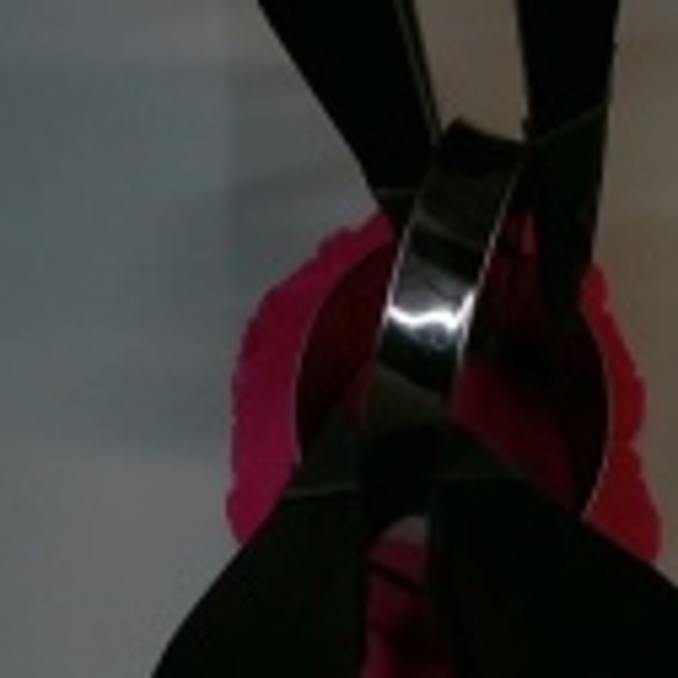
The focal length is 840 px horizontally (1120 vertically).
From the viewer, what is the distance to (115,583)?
150 millimetres

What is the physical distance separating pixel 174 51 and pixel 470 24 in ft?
0.210

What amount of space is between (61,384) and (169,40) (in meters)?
0.062

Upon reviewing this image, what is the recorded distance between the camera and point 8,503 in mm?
157

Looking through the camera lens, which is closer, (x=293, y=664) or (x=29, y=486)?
(x=293, y=664)

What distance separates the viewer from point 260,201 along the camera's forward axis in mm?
174

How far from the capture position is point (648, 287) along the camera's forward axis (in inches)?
6.32

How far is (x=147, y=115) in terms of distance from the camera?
0.595 feet

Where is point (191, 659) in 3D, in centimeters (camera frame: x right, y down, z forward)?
(-1.6, 2.5, 8.9)

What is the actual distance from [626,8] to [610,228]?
0.137 feet

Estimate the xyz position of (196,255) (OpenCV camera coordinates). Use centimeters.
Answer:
(-2.8, -1.2, 17.1)

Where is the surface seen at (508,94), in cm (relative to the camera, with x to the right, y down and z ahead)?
(3.6, -3.9, 17.9)

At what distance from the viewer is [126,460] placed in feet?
0.518

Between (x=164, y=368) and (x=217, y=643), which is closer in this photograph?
(x=217, y=643)

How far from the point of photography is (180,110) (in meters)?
0.181

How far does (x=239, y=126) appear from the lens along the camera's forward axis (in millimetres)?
179

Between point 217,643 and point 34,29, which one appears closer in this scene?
point 217,643

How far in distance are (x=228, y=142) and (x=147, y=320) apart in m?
0.033

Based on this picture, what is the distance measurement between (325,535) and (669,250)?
0.095 meters

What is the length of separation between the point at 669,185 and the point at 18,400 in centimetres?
13.1

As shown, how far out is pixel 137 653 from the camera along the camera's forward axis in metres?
0.146
